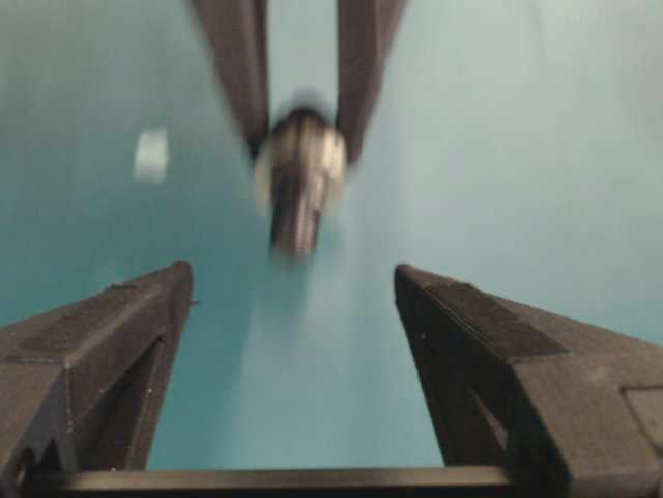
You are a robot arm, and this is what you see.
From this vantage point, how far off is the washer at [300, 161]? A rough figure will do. 6 in
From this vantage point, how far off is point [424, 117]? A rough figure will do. 11 in
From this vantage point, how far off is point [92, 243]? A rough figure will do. 9 in
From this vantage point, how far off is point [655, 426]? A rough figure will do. 3 in
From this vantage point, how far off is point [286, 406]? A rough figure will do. 9 in
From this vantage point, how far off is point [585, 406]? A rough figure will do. 3 in
